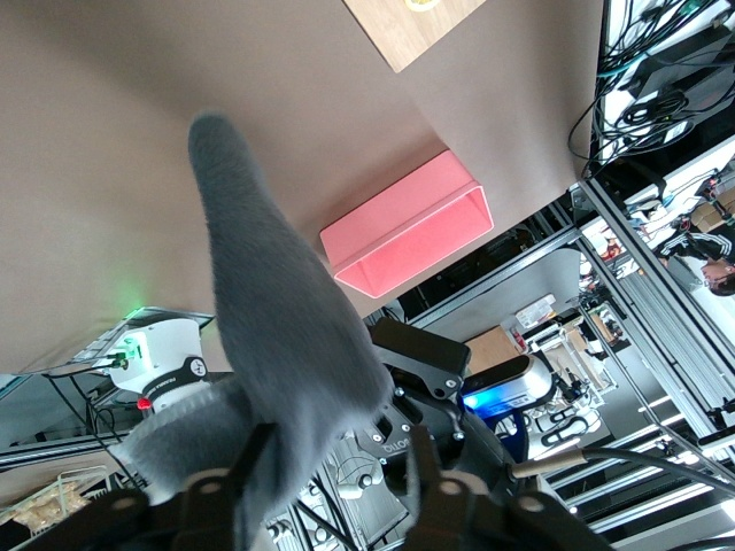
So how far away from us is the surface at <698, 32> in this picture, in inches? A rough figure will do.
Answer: The camera is 34 inches from the surface at <698, 32>.
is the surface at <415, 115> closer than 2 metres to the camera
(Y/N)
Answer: Y
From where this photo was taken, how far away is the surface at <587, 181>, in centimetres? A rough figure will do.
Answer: Roughly 135 centimetres.
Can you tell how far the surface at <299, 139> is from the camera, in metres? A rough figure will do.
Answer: Somewhere near 0.65 metres.
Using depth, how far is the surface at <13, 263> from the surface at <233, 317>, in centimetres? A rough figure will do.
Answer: Close to 62 centimetres.
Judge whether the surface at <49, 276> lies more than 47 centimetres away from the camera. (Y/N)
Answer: Y
